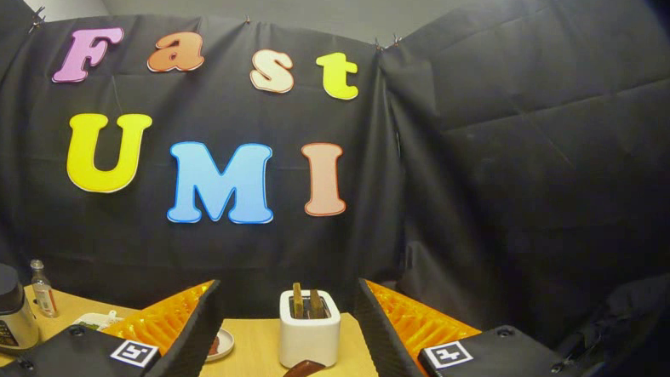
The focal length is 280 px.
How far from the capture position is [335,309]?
0.55 m

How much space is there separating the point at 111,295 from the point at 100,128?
70.4 cm

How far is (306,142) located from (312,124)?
0.333 ft

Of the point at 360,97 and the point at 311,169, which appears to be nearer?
the point at 311,169

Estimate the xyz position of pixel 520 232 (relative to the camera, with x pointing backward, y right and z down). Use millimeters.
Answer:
(-692, 583, 165)

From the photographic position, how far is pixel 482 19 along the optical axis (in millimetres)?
763

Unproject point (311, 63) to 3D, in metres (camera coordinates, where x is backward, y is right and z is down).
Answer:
(-1.203, -0.098, -0.690)

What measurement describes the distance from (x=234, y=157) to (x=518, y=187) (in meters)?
0.99

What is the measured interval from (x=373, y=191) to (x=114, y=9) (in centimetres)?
371.1

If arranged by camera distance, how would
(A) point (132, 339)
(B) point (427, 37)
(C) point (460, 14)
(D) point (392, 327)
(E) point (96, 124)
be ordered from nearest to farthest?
(A) point (132, 339) → (D) point (392, 327) → (E) point (96, 124) → (C) point (460, 14) → (B) point (427, 37)

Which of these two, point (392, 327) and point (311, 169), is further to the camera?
point (311, 169)

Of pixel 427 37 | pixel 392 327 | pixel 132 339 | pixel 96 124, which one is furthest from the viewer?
pixel 427 37

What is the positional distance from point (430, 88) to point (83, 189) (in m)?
1.44

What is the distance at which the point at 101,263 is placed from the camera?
2.145 ft

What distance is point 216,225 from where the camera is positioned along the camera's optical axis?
0.89 m

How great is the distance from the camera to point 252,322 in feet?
2.34

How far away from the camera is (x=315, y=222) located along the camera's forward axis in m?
1.06

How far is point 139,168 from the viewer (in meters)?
0.77

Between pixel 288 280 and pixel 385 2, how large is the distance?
2610 mm

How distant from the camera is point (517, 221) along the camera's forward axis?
27.91 inches

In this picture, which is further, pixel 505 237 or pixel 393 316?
pixel 505 237

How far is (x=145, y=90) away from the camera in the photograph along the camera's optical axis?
0.81 m

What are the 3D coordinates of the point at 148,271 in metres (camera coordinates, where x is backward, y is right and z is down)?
(-0.742, -0.624, 0.344)
